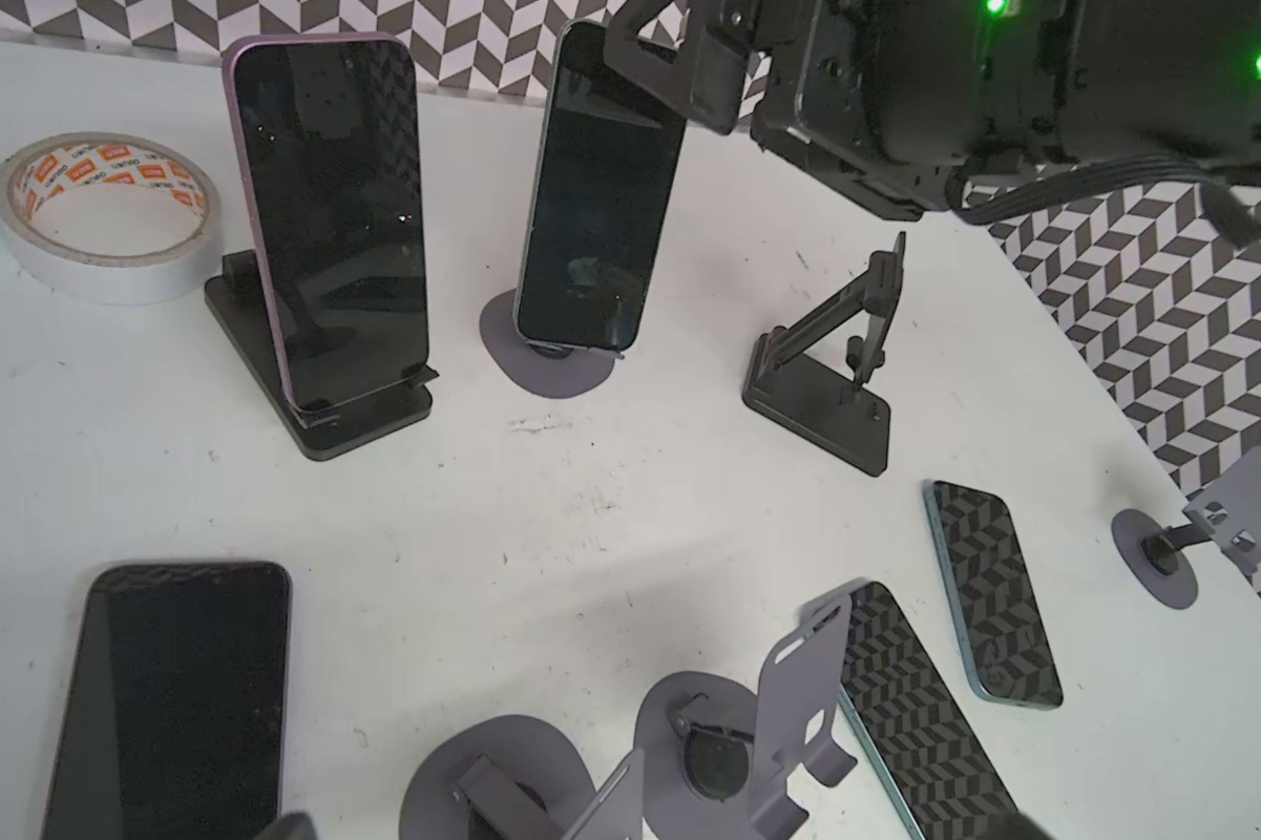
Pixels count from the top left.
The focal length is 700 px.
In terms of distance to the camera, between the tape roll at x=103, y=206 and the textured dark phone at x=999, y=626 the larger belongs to the textured dark phone.
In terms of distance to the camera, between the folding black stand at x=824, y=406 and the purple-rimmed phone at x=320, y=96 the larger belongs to the folding black stand.
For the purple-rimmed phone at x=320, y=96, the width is 7 centimetres.
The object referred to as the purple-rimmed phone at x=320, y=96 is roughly 15 centimetres long.
